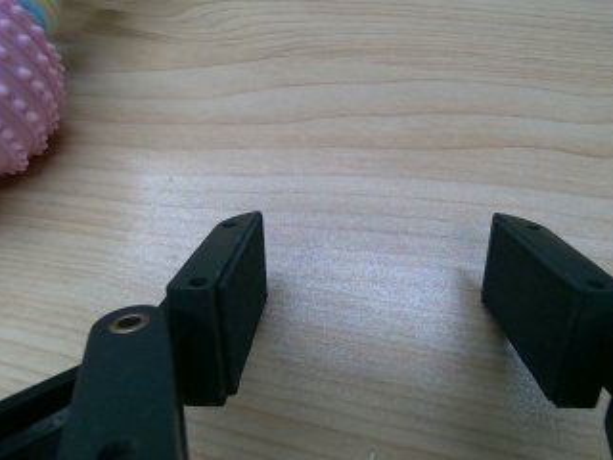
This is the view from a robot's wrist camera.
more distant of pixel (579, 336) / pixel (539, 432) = pixel (539, 432)
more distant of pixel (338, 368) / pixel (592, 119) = pixel (592, 119)
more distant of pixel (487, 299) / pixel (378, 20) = pixel (378, 20)
